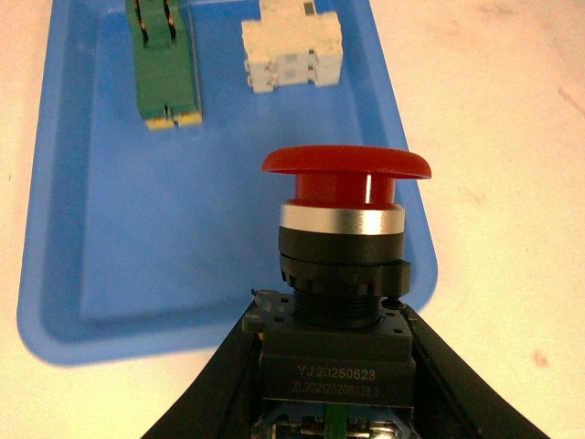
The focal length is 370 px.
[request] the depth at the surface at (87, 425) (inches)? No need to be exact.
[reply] 9
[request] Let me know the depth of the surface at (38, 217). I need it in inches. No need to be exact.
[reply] 9
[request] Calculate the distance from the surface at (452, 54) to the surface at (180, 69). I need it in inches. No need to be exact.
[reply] 9
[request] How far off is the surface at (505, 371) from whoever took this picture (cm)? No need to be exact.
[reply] 24
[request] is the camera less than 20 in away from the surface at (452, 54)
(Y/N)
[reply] Y
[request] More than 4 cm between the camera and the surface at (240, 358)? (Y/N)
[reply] Y
